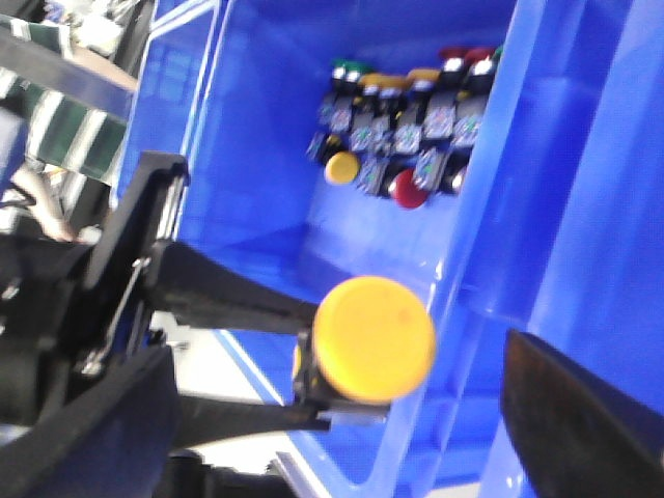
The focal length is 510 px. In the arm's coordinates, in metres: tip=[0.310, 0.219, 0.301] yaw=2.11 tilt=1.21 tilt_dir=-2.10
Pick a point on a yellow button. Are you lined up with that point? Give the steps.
Yellow button: at (375, 336)
Where the gripper would land if lowered straight down: (565, 430)
Error right in the image ≈ -0.013 m
Error up in the image ≈ 0.021 m
Image right, in the arm's axes = (cos(yaw), sin(yaw)) = (cos(2.11), sin(2.11)) = (-0.513, 0.858)
Image up, in the arm's axes = (-sin(yaw), cos(yaw)) = (-0.858, -0.513)
Move = error right * image right + error up * image up = -0.013 * (-0.513, 0.858) + 0.021 * (-0.858, -0.513) = (-0.011, -0.022) m
Target = tip + move = (0.310, 0.219) + (-0.011, -0.022) = (0.299, 0.197) m
Length of the move = sqrt((-0.011)^2 + (-0.022)^2) = 0.025 m
Lined up (within 0.02 m)? 0.025 >= 0.02, so no
